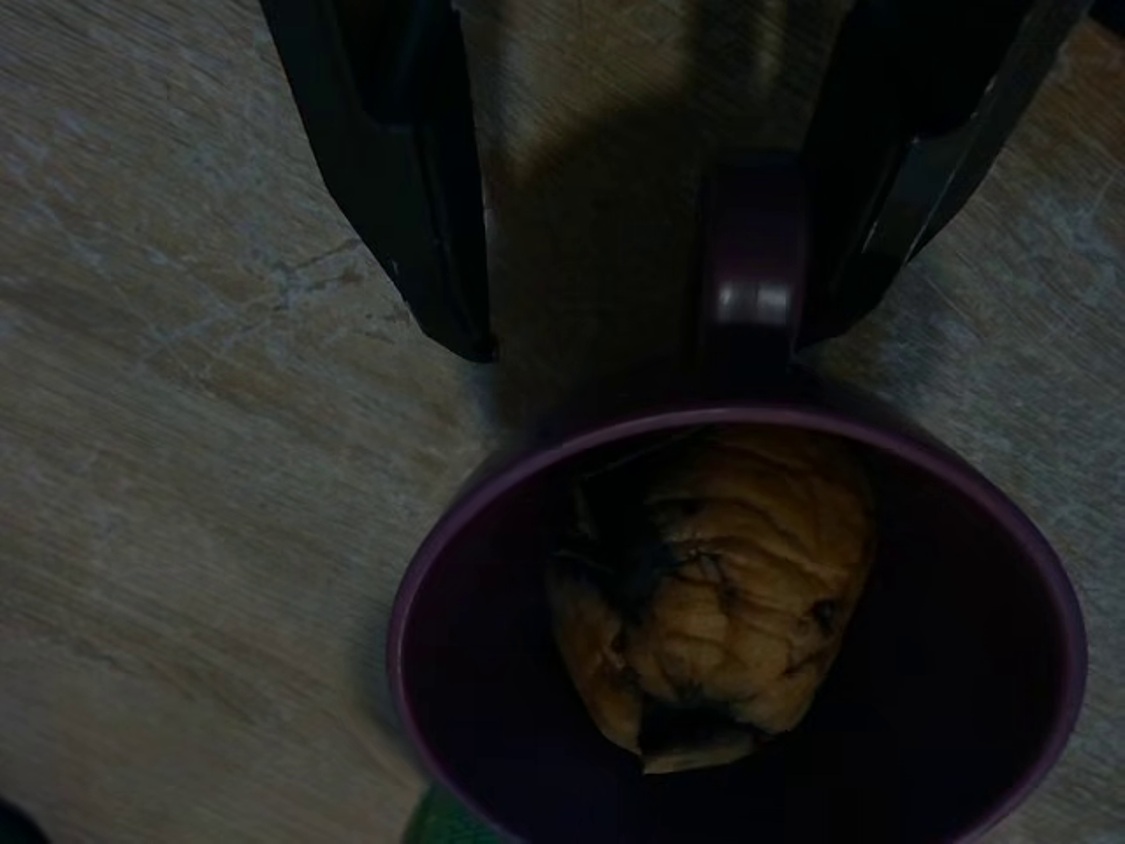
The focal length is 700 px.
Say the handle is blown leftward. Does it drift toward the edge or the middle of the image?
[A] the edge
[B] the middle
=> B
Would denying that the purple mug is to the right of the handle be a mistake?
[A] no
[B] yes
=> A
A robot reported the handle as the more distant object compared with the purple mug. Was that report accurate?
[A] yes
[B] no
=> B
